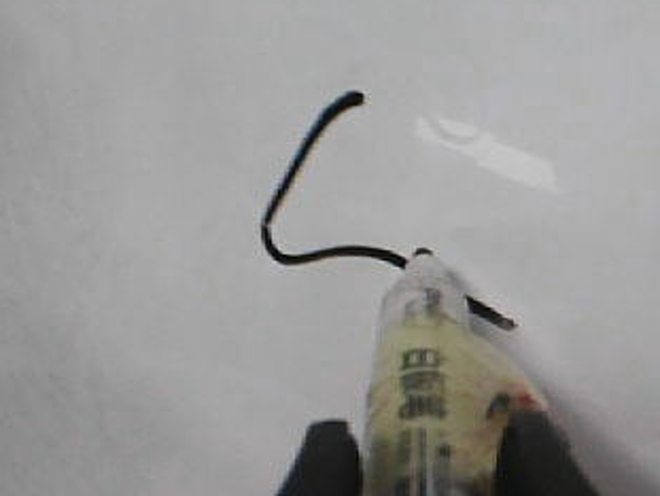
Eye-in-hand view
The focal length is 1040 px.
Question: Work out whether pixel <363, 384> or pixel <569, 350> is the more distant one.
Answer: pixel <363, 384>

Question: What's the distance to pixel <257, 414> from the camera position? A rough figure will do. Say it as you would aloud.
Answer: ten inches

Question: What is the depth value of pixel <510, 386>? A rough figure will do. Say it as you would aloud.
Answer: seven inches

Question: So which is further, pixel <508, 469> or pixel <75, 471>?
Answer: pixel <75, 471>

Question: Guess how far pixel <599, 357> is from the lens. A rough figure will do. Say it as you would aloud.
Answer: seven inches

